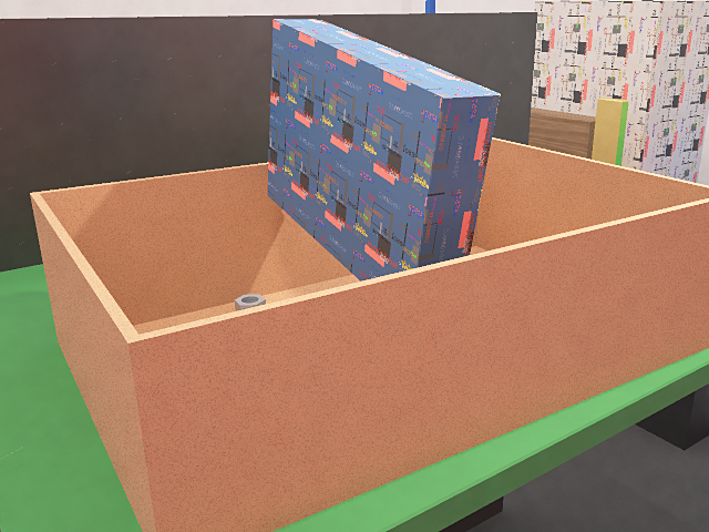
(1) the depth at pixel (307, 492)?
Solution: Approximately 49.8 cm.
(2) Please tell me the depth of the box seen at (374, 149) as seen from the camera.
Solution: Approximately 59.7 cm.
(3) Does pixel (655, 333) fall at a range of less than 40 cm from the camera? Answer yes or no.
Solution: no
